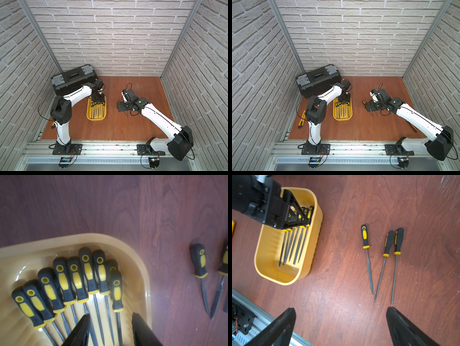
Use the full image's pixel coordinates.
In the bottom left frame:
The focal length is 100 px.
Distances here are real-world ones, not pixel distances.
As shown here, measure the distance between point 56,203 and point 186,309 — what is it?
290 millimetres

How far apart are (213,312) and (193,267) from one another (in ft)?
0.448

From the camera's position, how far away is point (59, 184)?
109 millimetres

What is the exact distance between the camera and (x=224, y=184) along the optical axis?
0.148 m

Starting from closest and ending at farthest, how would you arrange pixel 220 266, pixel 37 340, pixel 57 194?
pixel 57 194
pixel 37 340
pixel 220 266

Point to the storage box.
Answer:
(80,237)

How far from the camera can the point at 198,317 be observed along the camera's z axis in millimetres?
219

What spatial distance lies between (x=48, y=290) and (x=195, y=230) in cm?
23.2

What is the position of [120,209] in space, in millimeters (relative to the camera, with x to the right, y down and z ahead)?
(8, -63, 129)

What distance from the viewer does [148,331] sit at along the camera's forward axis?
67 millimetres

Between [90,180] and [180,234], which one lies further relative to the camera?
[180,234]

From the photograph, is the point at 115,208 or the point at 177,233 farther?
the point at 177,233

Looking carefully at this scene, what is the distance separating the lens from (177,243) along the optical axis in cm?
15.9

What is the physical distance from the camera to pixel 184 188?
5.45 inches

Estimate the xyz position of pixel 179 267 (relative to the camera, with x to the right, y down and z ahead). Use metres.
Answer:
(0.116, 0.012, 0.173)

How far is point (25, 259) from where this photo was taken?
0.112m

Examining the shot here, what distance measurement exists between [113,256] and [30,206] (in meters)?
0.112

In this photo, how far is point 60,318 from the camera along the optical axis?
147 millimetres
